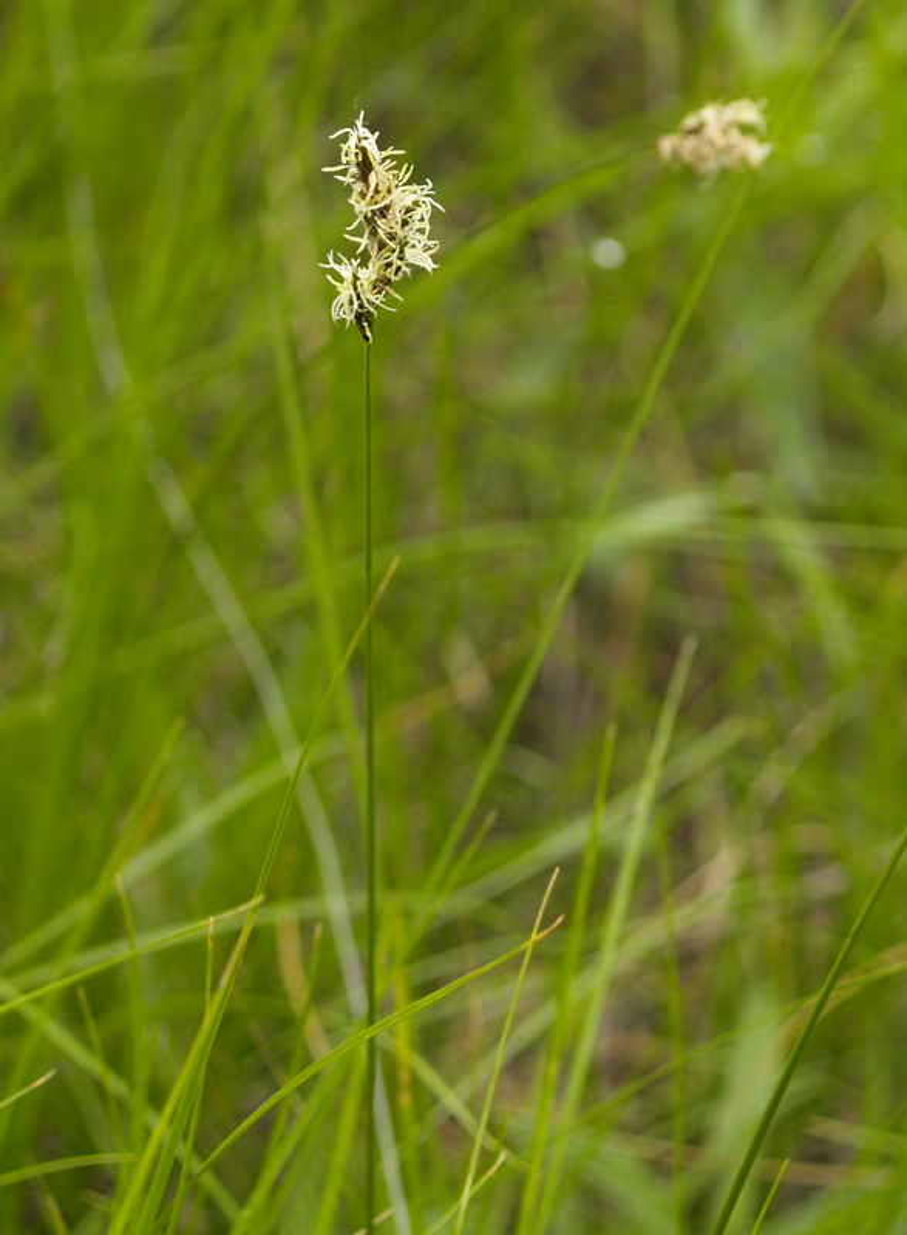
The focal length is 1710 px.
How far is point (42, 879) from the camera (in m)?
0.270
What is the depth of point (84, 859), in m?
0.271
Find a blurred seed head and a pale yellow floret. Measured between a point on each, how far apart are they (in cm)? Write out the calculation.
Blurred seed head: at (719, 139), depth ~ 21.4 cm
Pale yellow floret: at (379, 227), depth ~ 16.0 cm
Gap in the image plane ~ 4.7 cm
Depth gap = 21.4 - 16.0 = 5.4 cm
Total distance = sqrt(gap in the image plane**2 + depth gap**2) = sqrt(4.7**2 + 5.4**2) = 7.2 cm
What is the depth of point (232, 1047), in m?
0.278
